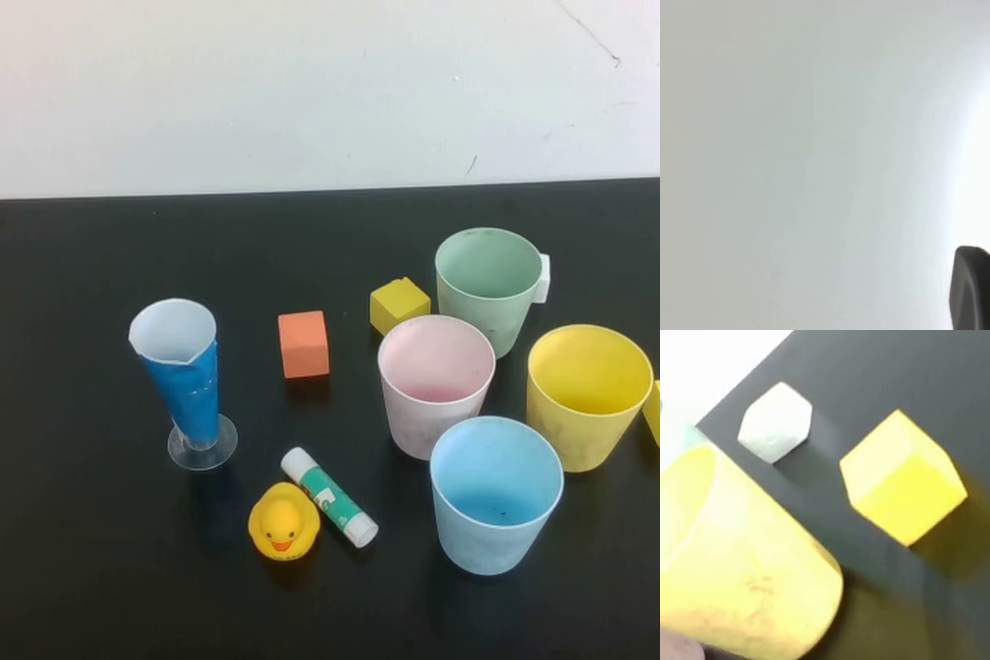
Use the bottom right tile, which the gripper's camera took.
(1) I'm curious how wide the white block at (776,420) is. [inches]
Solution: Approx. 1.9 in.
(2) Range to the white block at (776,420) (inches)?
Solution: Approx. 17.9 in.
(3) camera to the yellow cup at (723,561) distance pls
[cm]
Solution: Approx. 28.8 cm.
